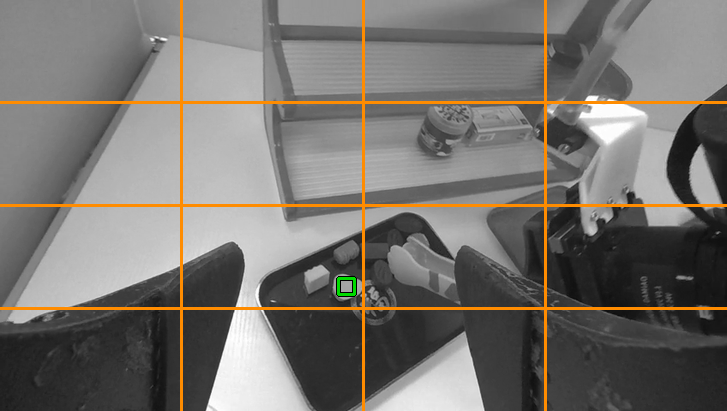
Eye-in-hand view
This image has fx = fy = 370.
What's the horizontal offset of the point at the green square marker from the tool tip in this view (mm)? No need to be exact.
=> Left 13 mm
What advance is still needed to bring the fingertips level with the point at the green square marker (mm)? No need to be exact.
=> 118 mm
